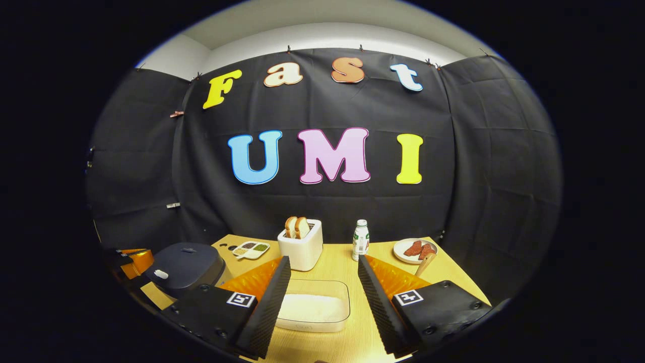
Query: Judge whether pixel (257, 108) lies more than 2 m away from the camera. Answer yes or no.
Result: no
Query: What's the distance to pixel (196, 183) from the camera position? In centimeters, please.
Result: 76.0 cm.
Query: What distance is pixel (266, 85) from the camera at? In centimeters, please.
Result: It's 74.8 cm away.
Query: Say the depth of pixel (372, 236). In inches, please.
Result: Close to 33.7 in.
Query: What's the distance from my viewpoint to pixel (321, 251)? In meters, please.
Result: It's 0.668 m away.
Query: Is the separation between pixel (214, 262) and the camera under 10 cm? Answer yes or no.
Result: no
